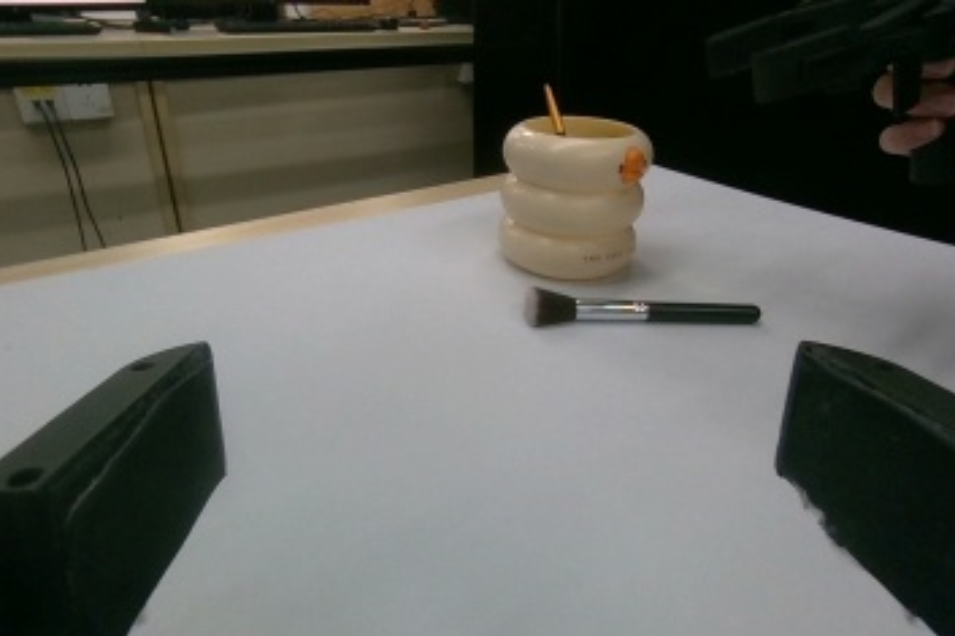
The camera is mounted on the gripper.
1. the cream ribbed holder cup near (574, 193) how wide
[A] 9.6 centimeters [B] 18.0 centimeters [C] 33.8 centimeters [D] 5.1 centimeters
A
2. Straight-line distance, the black-handled makeup brush near (642, 309) to the cream ribbed holder cup near (574, 193)?
[A] 17.1 centimeters [B] 33.4 centimeters [C] 8.8 centimeters [D] 65.1 centimeters
C
3. Camera-to-black-handled makeup brush near (642, 309) range?
[A] 56.8 centimeters [B] 36.6 centimeters
B
